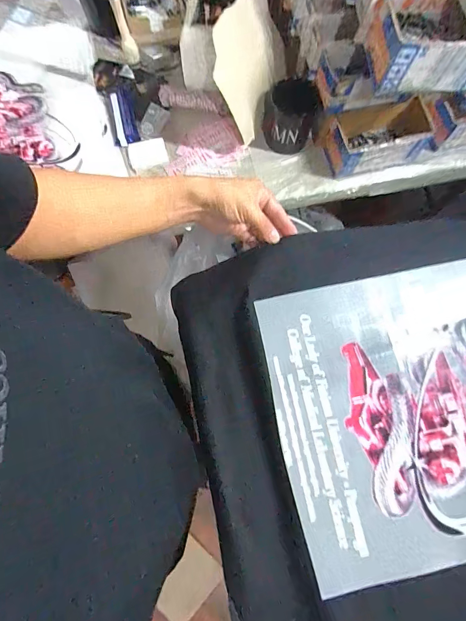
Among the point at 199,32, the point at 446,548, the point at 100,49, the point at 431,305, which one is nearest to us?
the point at 446,548

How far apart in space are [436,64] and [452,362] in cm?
38.5

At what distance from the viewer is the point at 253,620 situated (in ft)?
1.284

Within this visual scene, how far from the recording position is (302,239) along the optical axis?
445mm

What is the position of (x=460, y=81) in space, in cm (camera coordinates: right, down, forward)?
(31.3, -31.6, 47.6)

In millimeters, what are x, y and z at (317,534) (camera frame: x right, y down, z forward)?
(93, 245, 389)

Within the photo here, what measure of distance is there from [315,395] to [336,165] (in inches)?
16.66

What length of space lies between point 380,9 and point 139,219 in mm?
426

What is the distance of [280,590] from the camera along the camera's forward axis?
39.2 centimetres

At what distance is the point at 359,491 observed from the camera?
400 millimetres

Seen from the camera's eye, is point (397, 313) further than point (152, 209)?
Yes

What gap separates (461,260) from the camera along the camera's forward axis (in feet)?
1.522

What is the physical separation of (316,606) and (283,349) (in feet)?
0.895

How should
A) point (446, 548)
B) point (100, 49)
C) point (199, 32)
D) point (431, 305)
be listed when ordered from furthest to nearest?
1. point (100, 49)
2. point (199, 32)
3. point (431, 305)
4. point (446, 548)

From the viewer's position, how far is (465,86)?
48.6cm

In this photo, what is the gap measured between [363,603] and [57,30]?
1104 mm

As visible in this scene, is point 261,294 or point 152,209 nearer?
point 152,209

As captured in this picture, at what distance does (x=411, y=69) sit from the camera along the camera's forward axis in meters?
0.453

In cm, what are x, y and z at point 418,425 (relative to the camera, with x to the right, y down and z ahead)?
(21.8, 13.5, 41.6)

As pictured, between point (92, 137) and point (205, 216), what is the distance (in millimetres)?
408

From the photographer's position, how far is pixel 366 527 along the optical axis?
1.289 ft

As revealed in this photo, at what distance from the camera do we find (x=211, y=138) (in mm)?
667
